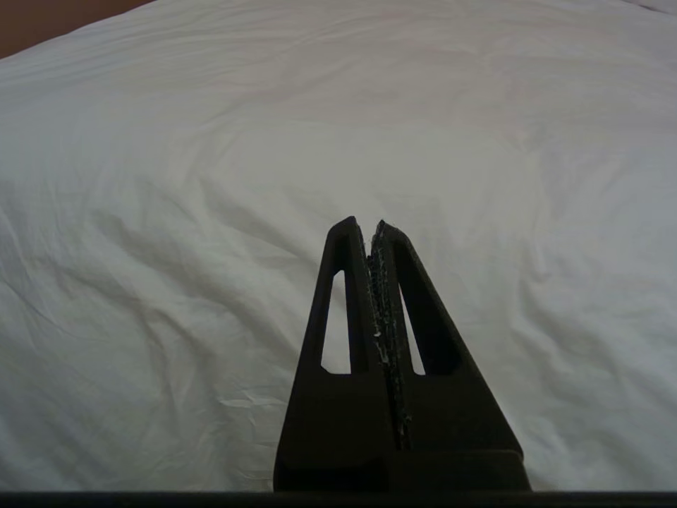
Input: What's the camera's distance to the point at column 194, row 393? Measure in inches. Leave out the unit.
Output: 16.5
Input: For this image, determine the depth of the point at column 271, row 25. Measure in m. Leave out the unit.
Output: 0.851
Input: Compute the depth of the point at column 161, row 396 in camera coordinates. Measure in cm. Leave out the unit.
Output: 42.1
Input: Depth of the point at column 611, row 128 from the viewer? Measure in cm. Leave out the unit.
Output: 47.5
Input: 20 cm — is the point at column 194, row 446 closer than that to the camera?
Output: No.
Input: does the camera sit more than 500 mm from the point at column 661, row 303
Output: No.
